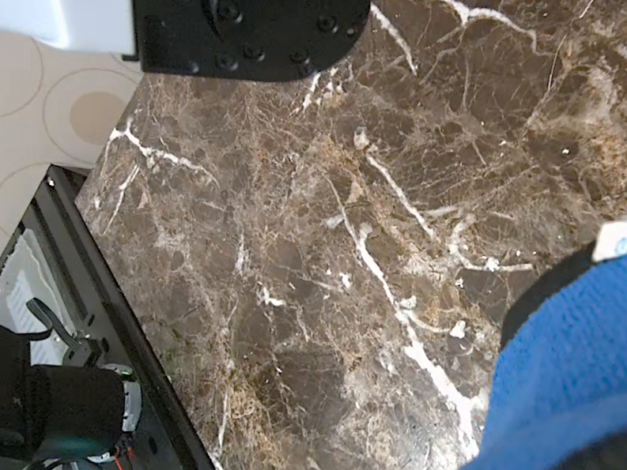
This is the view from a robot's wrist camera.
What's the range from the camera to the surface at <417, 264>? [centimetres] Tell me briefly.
It's roughly 31.9 cm from the lens.

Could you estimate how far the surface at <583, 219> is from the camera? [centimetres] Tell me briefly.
It's 25.1 cm away.

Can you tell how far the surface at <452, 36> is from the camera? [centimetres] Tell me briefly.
About 34.5 cm from the camera.

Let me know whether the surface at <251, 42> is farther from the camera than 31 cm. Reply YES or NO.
NO

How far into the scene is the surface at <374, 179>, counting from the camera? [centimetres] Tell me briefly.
It's about 36.2 cm away.

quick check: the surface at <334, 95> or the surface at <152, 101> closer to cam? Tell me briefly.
The surface at <334, 95>, by the look of it.

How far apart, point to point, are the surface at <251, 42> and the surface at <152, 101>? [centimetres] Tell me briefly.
Approximately 43.1 cm.

